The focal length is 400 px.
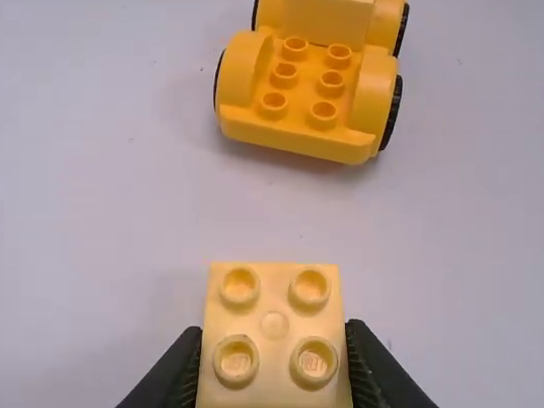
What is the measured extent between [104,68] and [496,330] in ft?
0.586

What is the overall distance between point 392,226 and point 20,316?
0.379 feet

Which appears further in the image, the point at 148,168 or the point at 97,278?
the point at 148,168

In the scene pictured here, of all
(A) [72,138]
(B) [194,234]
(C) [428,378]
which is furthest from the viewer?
(A) [72,138]

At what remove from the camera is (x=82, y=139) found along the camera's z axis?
149mm

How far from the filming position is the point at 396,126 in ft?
0.522

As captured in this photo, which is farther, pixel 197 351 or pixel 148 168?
pixel 148 168

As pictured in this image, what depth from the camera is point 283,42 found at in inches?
5.64

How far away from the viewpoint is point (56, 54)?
0.177 m

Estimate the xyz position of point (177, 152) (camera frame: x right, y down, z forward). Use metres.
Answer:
(-0.035, -0.019, 0.147)

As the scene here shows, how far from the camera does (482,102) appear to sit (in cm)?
17.0

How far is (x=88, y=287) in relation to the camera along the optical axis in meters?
0.116

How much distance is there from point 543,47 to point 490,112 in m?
0.064

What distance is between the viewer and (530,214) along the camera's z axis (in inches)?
5.41

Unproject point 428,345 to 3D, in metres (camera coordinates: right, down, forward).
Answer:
(0.044, 0.040, 0.111)

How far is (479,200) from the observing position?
140 millimetres

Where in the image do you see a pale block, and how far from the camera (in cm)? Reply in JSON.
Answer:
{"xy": [274, 402], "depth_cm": 8.1}
